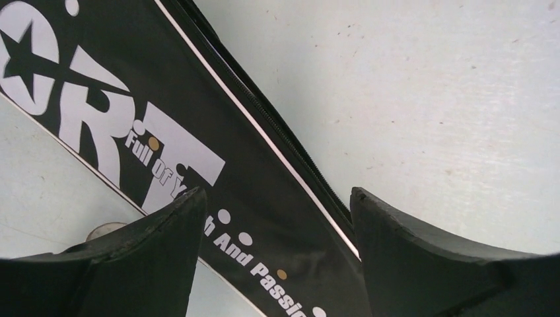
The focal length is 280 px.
> How far would the fingers have to move in a straight line to touch the bag at (123, 75)? Round it.
I'd put it at 17 centimeters.
